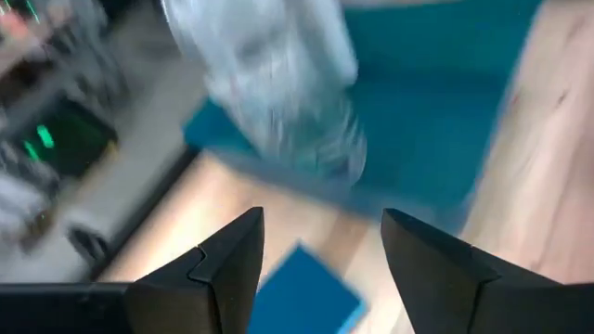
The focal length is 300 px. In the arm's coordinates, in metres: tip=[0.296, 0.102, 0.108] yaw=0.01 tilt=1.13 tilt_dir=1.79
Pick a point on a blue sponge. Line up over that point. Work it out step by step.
Blue sponge: at (306, 297)
Where the gripper would land: (391, 315)
Error right in the picture ≈ -0.054 m
Error up in the picture ≈ 0.017 m
Picture right, in the arm's axes = (cos(yaw), sin(yaw)) = (cos(0.01), sin(0.01)) = (1.000, 0.010)
Picture up, in the arm's axes = (-sin(yaw), cos(yaw)) = (-0.010, 1.000)
Move = error right * picture right + error up * picture up = -0.054 * (1.000, 0.010) + 0.017 * (-0.010, 1.000) = (-0.054, 0.016) m
Target = tip + move = (0.296, 0.102) + (-0.054, 0.016) = (0.242, 0.118) m
Distance to move = sqrt((-0.054)^2 + 0.016^2) = 0.056 m
Lined up before the move (within 0.02 m)? 0.056 >= 0.02, so no
